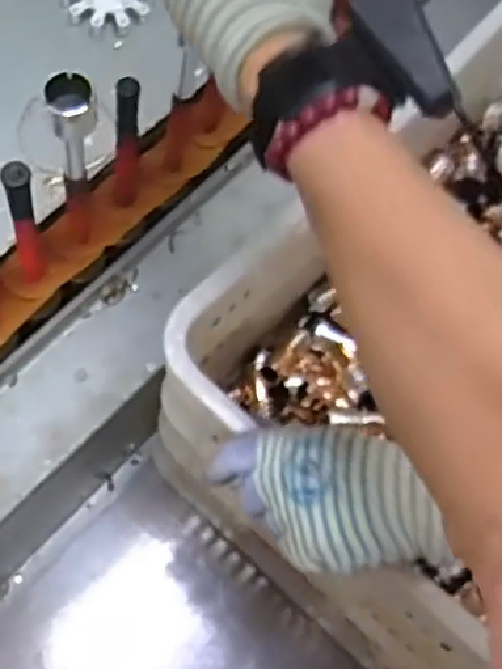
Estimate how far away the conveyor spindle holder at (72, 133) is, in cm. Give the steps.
Opposite edges: (55, 74), (88, 239)
Real span ≈ 11.8 cm
Apparent span = √((88 - 55)² + (239 - 74)²) = 168 px
Focal length ≈ 790 px
Depth = focal length × real span / apparent span = 790 × 11.8 / 168 = 55.5 cm
